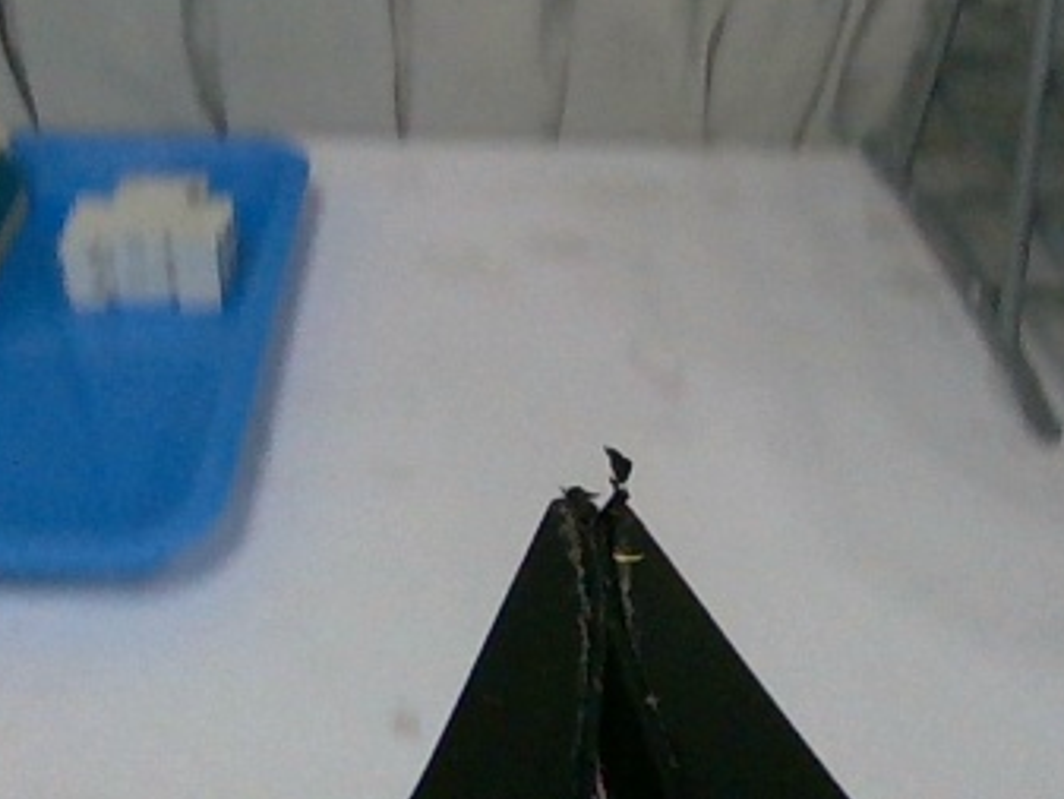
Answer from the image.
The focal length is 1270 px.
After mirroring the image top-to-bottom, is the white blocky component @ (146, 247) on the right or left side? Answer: Left
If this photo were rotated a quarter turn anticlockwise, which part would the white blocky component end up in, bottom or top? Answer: Bottom
